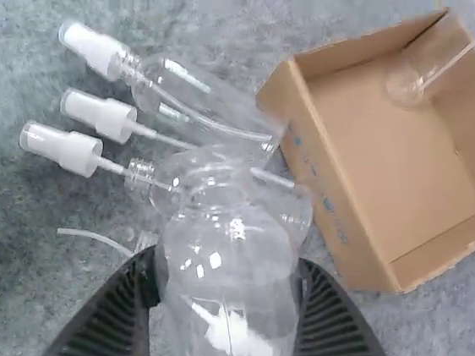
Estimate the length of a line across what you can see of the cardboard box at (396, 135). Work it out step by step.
Actual span ≈ 16.6 cm
Edges: (351, 39), (456, 261)
Span in the image = √((456 − 351)² + (261 − 39)²) = 246 px
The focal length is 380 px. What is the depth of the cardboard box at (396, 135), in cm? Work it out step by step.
Distance from the camera = focal length × actual span ÷ span in the image = 380 × 16.6 ÷ 246 = 25.6 cm
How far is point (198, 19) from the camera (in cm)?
29.6
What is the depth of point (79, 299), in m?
0.225
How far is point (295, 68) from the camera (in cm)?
23.8
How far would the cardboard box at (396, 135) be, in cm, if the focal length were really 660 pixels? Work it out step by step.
Distance from the camera = focal length × actual span ÷ span in the image = 660 × 16.6 ÷ 246 = 44.5 cm
